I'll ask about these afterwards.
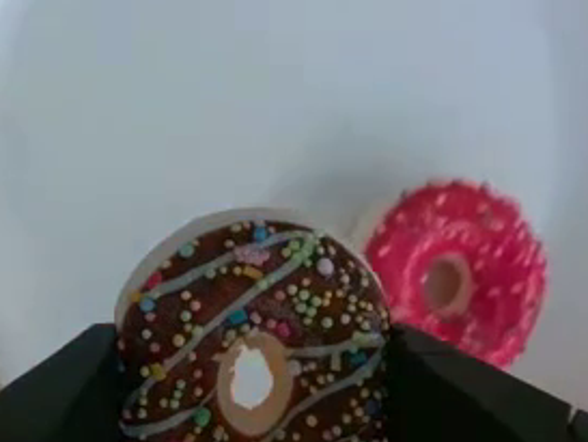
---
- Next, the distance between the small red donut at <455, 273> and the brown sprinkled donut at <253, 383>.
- 8.6 centimeters
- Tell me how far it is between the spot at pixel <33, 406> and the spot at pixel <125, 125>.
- 10.5 centimeters
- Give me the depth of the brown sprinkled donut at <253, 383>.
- 9.9 centimeters
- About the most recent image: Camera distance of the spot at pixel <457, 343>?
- 16.7 centimeters
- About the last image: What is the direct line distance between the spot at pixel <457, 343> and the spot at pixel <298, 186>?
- 5.3 centimeters
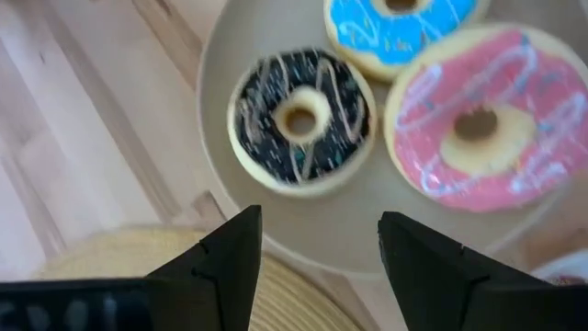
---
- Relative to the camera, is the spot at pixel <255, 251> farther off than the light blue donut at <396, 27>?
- no
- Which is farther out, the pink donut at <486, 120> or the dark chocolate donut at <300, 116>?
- the dark chocolate donut
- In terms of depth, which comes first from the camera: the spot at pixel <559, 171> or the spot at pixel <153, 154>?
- the spot at pixel <559, 171>
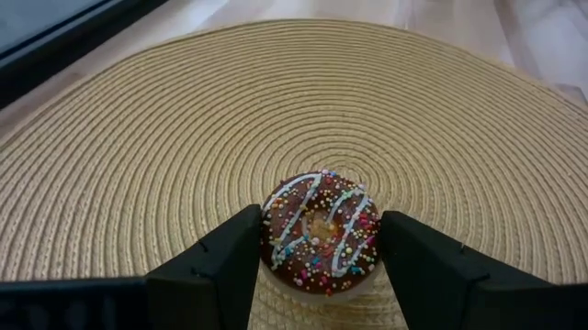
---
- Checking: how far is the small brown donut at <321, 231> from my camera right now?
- 10.4 centimeters
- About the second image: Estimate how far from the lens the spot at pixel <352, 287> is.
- 18.1 centimeters
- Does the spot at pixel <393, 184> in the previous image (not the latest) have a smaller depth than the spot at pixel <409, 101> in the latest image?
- yes
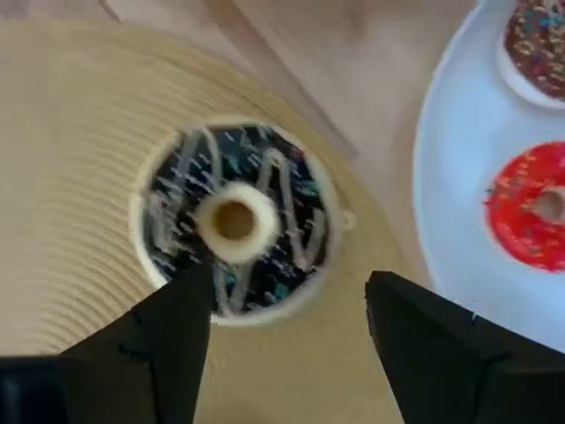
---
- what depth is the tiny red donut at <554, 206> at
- 14.8 centimeters
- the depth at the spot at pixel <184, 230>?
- 14.5 centimeters
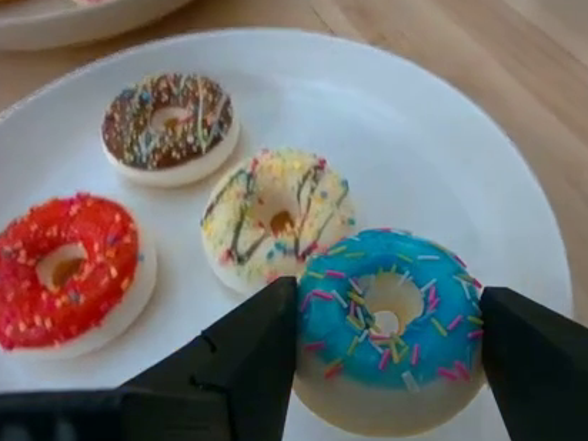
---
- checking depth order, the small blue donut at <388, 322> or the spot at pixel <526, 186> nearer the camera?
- the small blue donut at <388, 322>
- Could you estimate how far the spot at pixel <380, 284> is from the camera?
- 10.6 centimeters
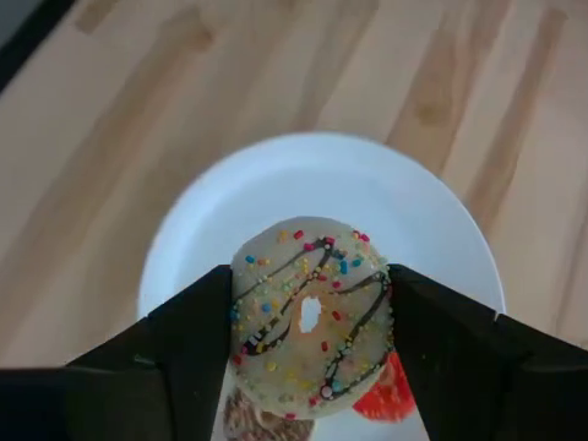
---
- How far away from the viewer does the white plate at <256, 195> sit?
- 24.0 centimeters
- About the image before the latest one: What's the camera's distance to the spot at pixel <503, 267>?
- 12.4 centimeters
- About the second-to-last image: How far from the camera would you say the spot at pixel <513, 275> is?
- 12.2 centimeters
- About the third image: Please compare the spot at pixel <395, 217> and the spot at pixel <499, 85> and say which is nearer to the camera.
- the spot at pixel <395, 217>
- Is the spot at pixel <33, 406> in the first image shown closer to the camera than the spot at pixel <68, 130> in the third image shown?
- yes
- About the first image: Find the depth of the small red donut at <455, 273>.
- 17.2 centimeters
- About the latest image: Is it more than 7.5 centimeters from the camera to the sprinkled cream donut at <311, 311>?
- yes
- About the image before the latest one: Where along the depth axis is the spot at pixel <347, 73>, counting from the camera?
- 17.4 centimeters
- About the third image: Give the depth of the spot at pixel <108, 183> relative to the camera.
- 14.5 centimeters
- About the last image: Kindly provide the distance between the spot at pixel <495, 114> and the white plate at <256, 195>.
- 17.8 centimeters
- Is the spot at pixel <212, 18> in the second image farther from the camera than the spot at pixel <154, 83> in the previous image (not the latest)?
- yes
